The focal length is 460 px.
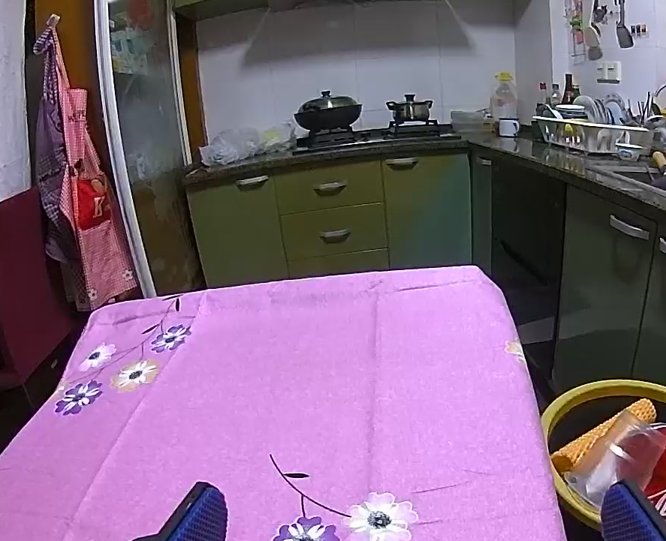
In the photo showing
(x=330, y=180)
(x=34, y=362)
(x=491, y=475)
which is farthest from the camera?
(x=330, y=180)

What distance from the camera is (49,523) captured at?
0.322 metres

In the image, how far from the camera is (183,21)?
2.092 meters

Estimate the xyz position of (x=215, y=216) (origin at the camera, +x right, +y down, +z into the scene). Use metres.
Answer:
(-0.542, -0.260, 2.078)

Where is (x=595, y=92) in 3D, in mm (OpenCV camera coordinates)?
(1121, -867, 1740)

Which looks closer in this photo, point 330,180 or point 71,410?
point 71,410

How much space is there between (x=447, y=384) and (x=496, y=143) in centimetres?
159.4

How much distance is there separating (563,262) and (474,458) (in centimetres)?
106.9

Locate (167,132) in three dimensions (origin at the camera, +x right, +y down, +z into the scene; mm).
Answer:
(-756, -646, 1950)

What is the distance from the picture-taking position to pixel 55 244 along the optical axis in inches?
55.22

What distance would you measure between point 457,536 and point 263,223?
1915 millimetres

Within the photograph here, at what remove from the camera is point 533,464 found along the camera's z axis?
0.315m

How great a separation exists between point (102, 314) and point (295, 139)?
1853 mm

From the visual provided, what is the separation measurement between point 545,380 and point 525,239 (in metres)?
0.500

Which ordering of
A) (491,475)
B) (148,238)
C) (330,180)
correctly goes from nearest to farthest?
(491,475), (148,238), (330,180)

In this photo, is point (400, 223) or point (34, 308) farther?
point (400, 223)

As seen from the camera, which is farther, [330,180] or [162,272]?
[330,180]

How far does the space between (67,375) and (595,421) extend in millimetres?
717

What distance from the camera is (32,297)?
133.9 centimetres

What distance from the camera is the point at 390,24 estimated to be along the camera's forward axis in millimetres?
2286

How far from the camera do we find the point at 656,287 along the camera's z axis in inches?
30.79

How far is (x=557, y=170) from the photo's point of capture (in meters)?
1.180

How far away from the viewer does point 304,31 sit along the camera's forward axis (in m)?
2.291
